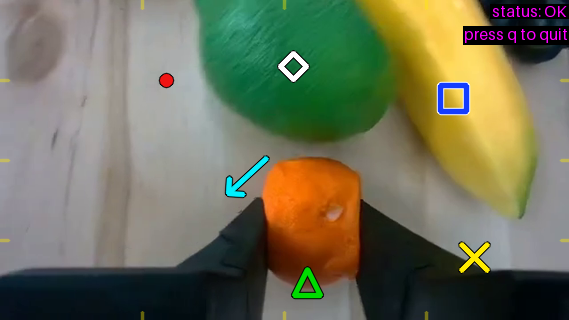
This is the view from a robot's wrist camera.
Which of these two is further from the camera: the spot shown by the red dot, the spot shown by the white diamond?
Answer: spot shown by the red dot
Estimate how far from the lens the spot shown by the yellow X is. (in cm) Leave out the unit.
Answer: 12.3
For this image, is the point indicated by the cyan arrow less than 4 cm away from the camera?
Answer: no
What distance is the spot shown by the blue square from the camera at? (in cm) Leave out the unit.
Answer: 9.8
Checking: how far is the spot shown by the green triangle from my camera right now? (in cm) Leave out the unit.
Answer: 8.8
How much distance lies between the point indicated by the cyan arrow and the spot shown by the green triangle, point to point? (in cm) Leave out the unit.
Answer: 4.1
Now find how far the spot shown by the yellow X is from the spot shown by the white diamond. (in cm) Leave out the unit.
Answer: 11.3
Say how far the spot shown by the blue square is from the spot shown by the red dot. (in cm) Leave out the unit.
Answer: 10.2
